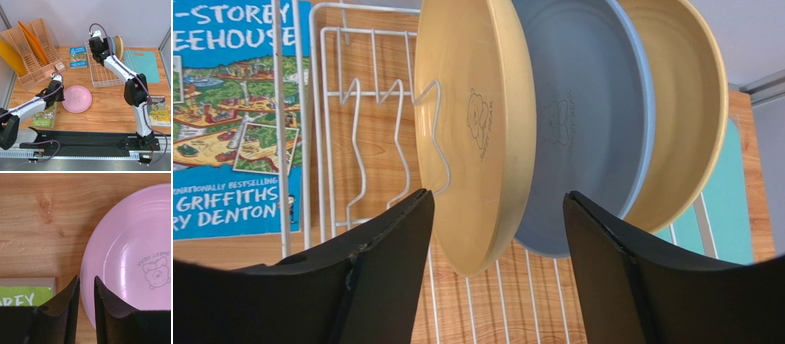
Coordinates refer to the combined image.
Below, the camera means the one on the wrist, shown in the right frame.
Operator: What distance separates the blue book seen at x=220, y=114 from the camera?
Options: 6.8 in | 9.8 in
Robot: 9.8 in
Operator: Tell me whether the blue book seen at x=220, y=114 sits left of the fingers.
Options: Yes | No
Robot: Yes
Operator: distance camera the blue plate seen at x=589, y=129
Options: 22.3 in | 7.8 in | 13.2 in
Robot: 7.8 in
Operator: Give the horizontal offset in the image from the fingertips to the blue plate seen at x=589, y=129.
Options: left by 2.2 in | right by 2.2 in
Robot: right by 2.2 in
